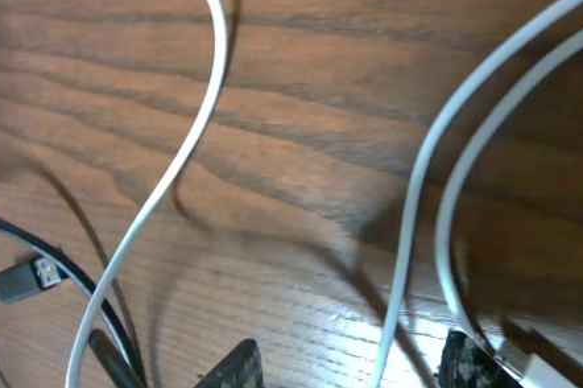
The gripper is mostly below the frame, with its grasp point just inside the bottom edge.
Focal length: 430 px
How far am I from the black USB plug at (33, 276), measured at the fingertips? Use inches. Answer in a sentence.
The black USB plug at (33, 276) lies roughly 6.4 in from the fingertips.
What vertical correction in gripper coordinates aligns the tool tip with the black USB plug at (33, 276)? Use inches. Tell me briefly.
It's 1.1 in down.
